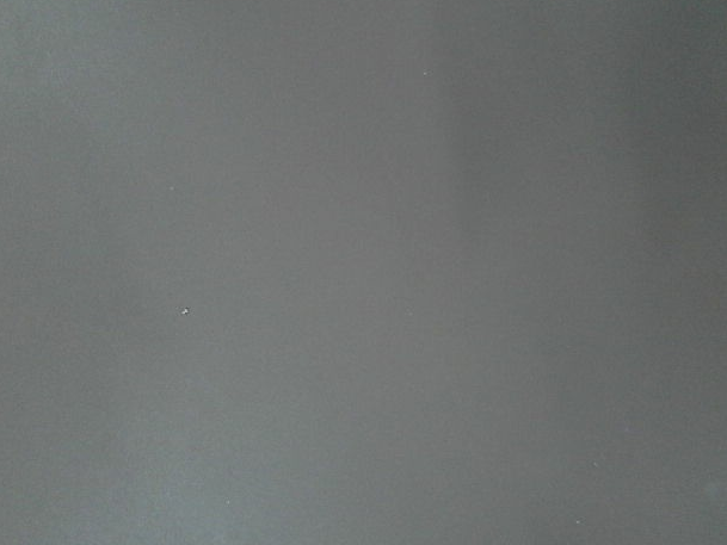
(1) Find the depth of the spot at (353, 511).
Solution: About 309 mm.
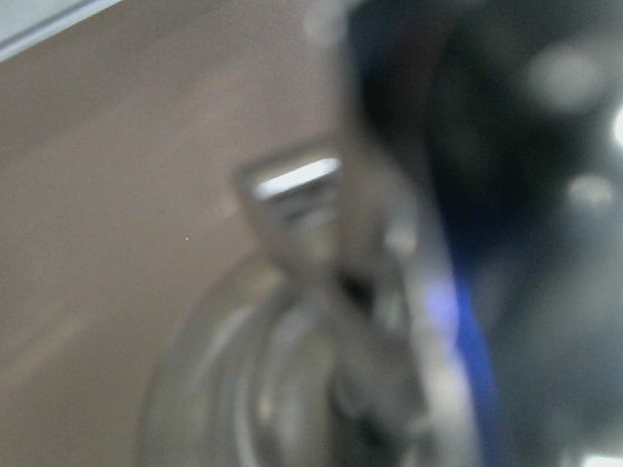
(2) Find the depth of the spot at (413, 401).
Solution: About 188 mm.
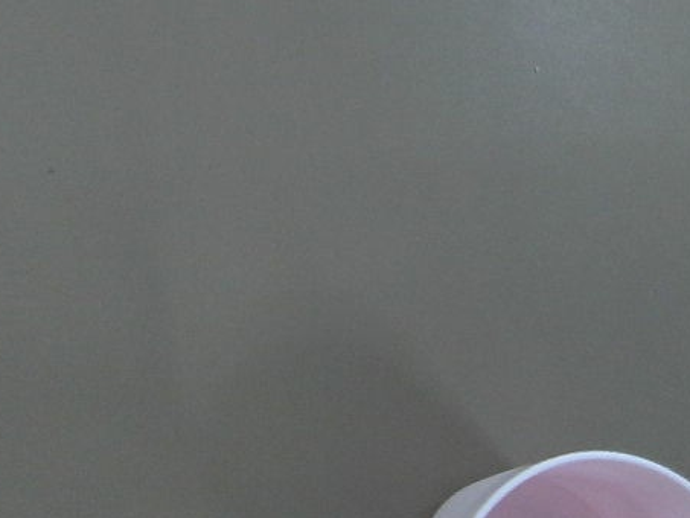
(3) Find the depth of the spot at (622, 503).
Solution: About 207 mm.
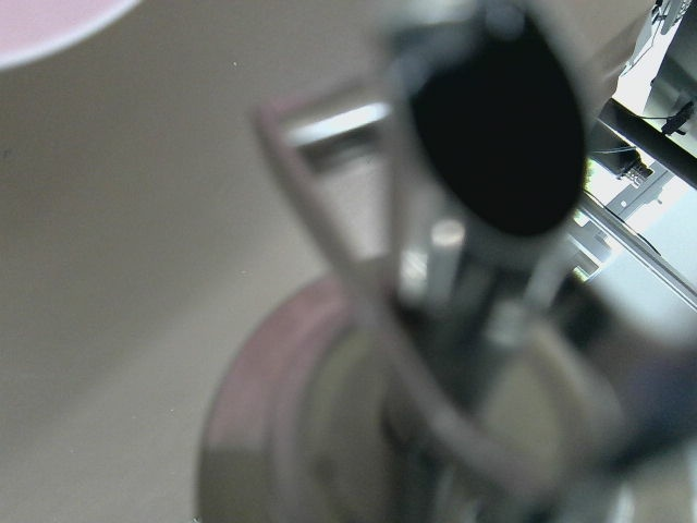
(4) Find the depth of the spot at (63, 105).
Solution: About 208 mm.
